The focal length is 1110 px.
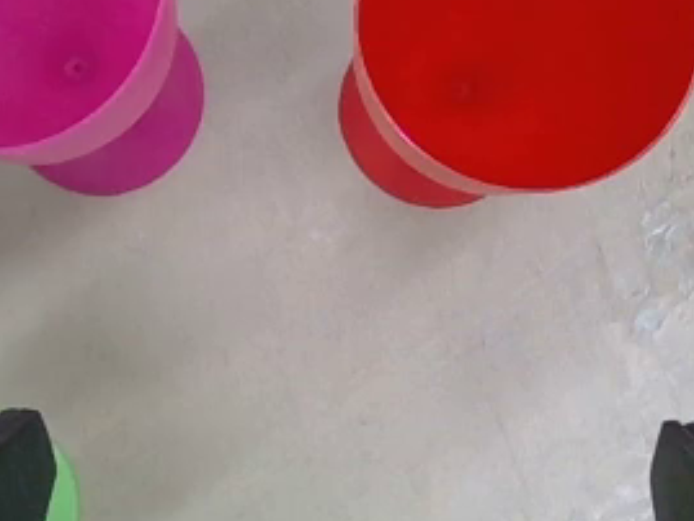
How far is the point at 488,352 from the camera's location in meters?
0.423

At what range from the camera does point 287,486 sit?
419 millimetres

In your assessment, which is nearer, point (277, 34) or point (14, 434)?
point (14, 434)

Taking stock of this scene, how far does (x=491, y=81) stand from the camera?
1.175ft

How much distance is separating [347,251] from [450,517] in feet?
0.356

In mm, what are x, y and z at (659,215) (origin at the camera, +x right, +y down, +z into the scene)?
(122, -18, 427)

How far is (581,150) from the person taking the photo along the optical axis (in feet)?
0.952

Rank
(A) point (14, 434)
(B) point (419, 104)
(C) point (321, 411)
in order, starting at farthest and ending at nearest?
(C) point (321, 411) → (B) point (419, 104) → (A) point (14, 434)

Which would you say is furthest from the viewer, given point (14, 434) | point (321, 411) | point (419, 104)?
point (321, 411)

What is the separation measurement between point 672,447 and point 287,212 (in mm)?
294

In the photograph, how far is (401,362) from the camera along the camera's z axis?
0.422 meters

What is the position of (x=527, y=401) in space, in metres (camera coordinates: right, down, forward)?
(0.070, 0.054, 0.424)

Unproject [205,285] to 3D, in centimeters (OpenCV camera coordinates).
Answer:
(-5.2, 0.9, 41.9)

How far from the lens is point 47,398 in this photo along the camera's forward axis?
0.416m

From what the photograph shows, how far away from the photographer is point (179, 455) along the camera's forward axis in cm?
41.8

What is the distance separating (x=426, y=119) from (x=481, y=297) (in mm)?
88

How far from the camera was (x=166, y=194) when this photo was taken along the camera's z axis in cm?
41.9

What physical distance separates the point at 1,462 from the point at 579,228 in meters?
0.323

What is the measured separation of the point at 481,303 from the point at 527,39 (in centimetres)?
12.1

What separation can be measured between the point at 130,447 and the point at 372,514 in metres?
0.094

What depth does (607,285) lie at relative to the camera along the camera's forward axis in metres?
0.425
